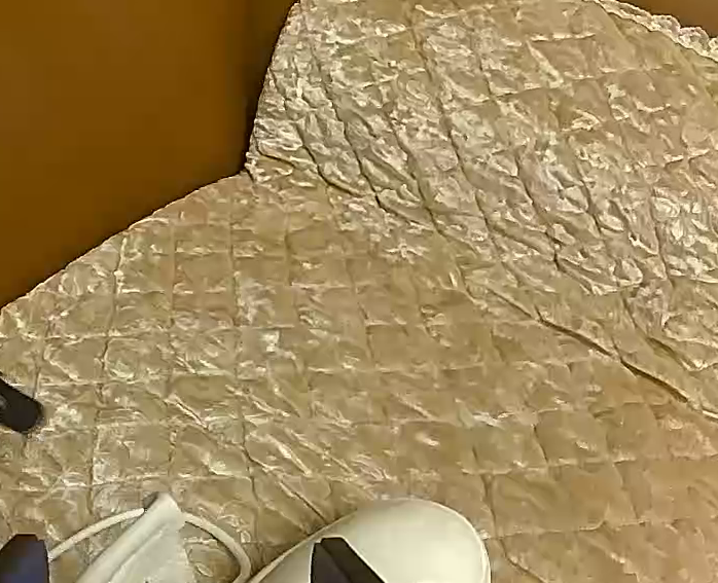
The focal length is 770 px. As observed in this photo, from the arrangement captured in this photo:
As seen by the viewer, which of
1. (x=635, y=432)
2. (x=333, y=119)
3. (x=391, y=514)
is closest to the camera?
(x=391, y=514)

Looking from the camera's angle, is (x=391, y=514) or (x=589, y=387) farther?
(x=589, y=387)

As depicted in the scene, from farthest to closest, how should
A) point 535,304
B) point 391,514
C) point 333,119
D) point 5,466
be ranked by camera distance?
point 333,119
point 535,304
point 5,466
point 391,514

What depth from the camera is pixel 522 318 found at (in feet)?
2.046

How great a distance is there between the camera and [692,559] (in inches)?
18.12

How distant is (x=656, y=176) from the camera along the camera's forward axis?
67.2 cm

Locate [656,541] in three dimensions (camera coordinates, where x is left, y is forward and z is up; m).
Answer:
(-0.202, 0.461, -0.152)

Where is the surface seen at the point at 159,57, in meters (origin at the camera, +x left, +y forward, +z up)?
(0.187, 0.726, 0.238)

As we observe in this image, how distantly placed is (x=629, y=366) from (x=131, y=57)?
0.523 metres

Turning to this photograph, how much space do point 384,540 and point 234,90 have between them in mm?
600

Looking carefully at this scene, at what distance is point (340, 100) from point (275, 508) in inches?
18.33

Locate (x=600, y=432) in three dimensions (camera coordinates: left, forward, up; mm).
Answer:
(-175, 526, -93)

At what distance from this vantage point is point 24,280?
600 millimetres

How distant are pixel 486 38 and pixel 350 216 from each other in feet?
0.764

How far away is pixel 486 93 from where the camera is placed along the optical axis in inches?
28.68

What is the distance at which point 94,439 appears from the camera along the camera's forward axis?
46.5 cm

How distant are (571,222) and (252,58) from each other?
38.9cm

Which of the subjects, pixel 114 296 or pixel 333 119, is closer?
pixel 114 296

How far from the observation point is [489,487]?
1.551 ft

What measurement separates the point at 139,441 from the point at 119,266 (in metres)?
0.213

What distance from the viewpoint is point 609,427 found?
1.745 feet

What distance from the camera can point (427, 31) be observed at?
760 millimetres

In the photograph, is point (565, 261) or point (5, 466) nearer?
point (5, 466)
